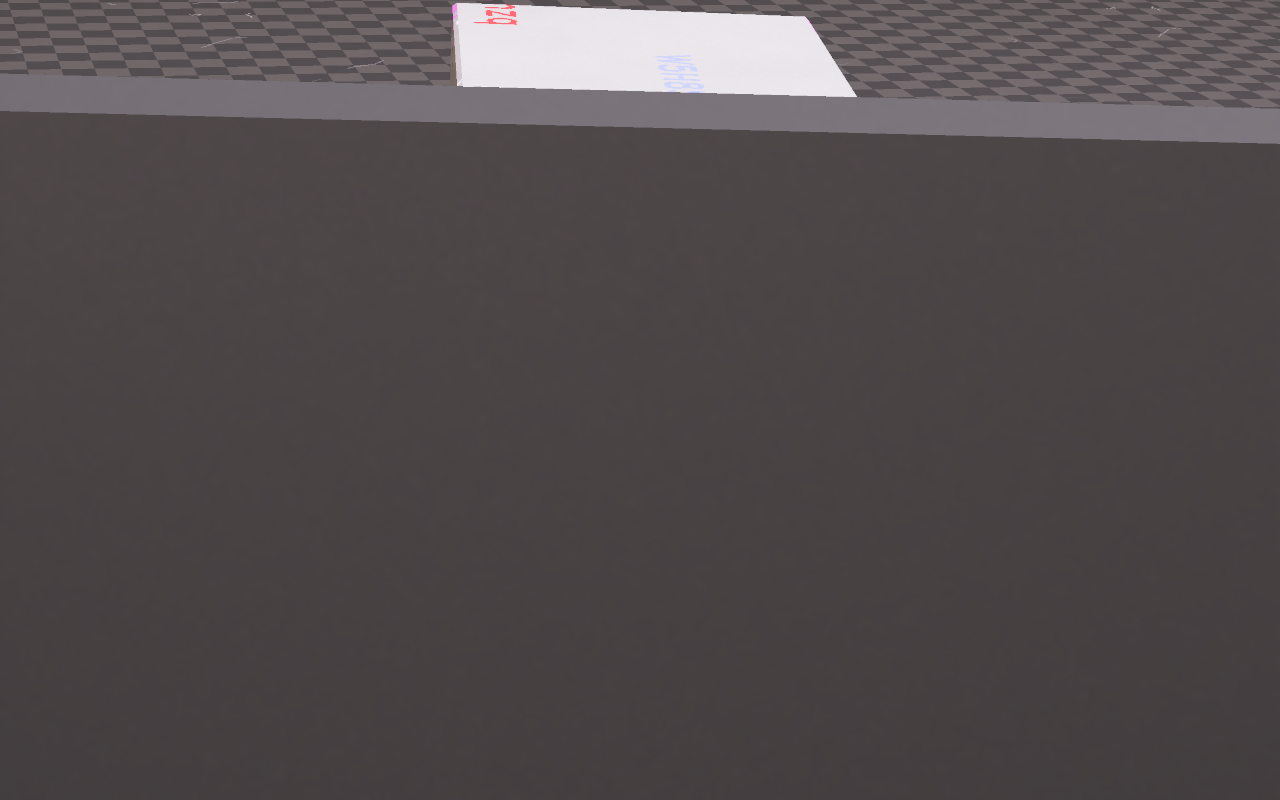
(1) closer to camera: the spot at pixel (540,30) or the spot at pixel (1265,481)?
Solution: spot at pixel (1265,481)
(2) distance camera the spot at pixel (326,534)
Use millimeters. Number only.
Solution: 201
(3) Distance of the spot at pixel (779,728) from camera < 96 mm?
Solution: No
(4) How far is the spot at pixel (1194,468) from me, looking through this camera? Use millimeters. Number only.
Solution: 208
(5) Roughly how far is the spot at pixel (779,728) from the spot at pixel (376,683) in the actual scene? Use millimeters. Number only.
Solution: 34
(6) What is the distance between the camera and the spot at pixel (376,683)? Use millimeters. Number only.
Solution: 206
